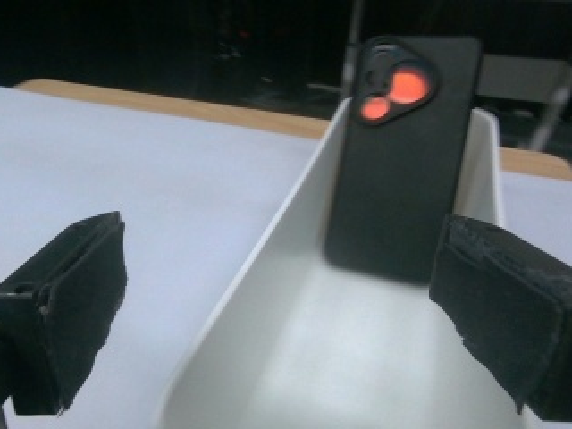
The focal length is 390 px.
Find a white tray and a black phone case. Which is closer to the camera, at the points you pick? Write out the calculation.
White tray: at (328, 351), depth ≈ 22.6 cm
Black phone case: at (404, 142), depth ≈ 25.5 cm
Comparison: 22.6 < 25.5
Closer: white tray
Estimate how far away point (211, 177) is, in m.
0.380
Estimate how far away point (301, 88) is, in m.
1.824
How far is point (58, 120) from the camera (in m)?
0.493
